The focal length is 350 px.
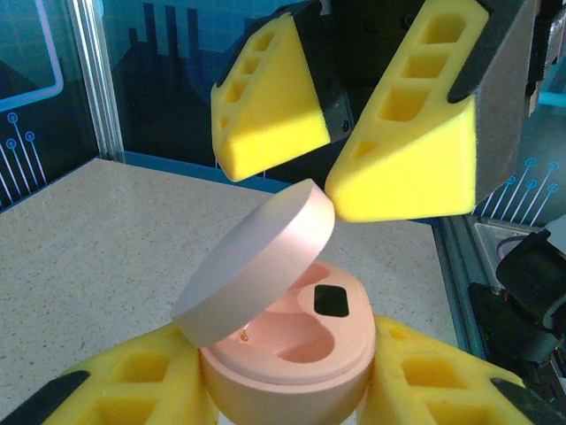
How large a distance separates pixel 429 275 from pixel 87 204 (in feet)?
1.879

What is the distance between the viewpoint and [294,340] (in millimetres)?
66

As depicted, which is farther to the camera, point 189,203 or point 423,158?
point 189,203

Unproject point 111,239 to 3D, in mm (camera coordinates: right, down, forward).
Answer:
(-261, 42, 522)

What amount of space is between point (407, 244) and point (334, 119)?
46.4cm

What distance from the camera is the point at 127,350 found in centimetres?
6.8

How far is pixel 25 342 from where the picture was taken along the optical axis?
37.0 centimetres

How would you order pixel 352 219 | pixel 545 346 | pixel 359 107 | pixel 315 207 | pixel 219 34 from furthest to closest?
pixel 219 34, pixel 545 346, pixel 359 107, pixel 352 219, pixel 315 207

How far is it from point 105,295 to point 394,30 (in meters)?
0.440

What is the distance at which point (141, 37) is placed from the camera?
0.650m

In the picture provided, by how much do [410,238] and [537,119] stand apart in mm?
283

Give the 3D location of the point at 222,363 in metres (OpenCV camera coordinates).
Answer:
(-0.011, 0.028, 0.062)

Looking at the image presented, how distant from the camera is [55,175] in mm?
670

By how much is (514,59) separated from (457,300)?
0.472 meters

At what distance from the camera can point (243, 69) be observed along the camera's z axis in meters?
0.135

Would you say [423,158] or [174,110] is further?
[174,110]

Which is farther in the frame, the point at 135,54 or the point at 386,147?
the point at 135,54

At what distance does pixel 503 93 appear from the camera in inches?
3.22

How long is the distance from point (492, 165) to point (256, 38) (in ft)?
0.324

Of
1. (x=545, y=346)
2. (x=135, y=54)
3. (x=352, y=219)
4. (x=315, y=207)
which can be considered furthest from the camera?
(x=135, y=54)

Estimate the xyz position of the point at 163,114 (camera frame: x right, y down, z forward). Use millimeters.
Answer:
(-254, -206, 726)

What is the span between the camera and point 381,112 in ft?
0.283

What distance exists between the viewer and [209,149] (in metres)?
0.743
